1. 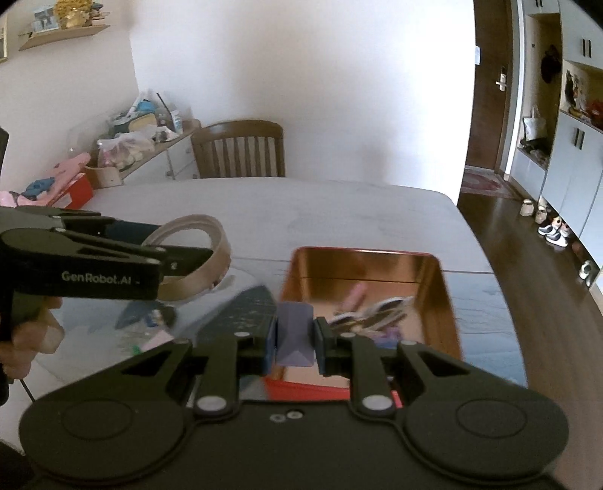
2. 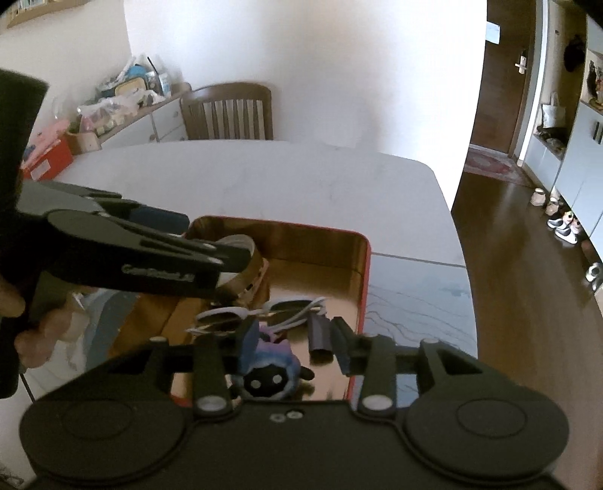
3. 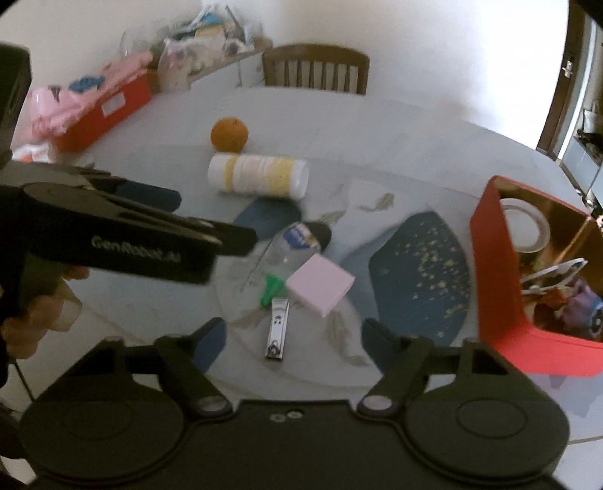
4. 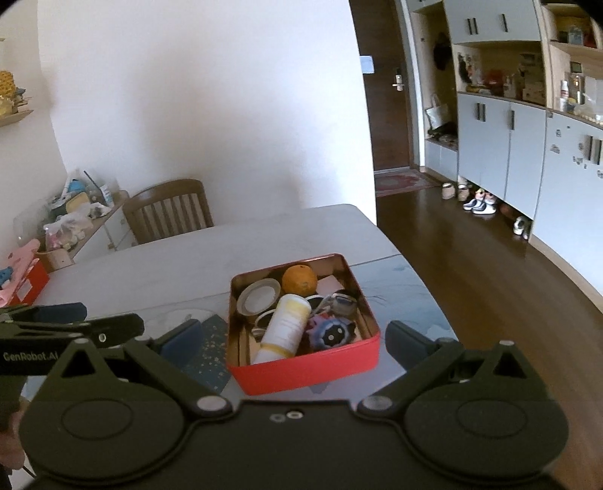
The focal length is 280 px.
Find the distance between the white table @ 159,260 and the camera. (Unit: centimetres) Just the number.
65.4
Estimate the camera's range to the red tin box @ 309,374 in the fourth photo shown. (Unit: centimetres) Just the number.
30.3
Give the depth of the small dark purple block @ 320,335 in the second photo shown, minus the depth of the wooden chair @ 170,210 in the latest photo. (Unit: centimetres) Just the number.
-106.4
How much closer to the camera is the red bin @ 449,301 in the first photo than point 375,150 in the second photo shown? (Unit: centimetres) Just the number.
86.5
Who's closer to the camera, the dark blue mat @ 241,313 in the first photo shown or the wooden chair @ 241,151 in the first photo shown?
dark blue mat
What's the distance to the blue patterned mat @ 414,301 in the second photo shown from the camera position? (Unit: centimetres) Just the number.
26.7
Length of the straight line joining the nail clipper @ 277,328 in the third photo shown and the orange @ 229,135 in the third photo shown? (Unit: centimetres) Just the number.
27.2
